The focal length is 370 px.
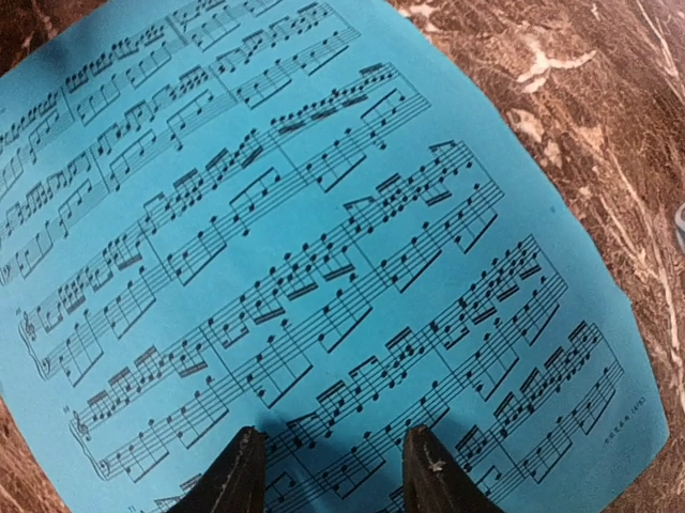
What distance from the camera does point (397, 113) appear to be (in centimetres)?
11.8

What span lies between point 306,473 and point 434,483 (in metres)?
0.04

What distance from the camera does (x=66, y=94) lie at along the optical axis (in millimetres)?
113

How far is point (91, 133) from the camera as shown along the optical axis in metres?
0.11

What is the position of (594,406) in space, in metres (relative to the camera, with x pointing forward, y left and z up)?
(0.102, -0.095, -0.054)

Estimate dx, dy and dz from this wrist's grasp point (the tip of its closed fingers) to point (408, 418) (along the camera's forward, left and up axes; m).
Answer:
(0.006, -0.022, 0.005)

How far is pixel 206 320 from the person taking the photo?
10.2 cm

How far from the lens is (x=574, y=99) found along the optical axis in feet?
0.42

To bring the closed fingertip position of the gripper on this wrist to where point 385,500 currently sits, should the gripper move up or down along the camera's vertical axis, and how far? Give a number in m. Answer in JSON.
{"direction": "down", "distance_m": 0.022}

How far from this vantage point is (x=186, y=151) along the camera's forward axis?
111mm

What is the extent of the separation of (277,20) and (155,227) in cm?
9.2

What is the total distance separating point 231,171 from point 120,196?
4.0cm

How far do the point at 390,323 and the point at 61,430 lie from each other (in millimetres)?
117

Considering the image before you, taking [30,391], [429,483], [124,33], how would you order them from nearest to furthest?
[429,483] < [30,391] < [124,33]

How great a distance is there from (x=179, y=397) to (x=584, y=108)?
193 millimetres

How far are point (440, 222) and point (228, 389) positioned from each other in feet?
0.27

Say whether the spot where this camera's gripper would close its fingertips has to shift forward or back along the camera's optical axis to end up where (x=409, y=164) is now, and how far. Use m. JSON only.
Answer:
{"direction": "forward", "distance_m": 0.021}

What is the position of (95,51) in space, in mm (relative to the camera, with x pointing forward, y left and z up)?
(118, 102, 89)

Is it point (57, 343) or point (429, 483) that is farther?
point (57, 343)

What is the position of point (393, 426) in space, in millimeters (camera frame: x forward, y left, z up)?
(99, -18, -50)

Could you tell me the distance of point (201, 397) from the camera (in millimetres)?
98

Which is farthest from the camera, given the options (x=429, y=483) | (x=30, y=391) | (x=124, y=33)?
(x=124, y=33)

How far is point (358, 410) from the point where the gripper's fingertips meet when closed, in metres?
0.01

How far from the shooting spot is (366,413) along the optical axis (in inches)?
3.91

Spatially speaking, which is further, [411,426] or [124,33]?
[124,33]

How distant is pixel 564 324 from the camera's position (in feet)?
0.35

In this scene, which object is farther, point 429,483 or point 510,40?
point 510,40
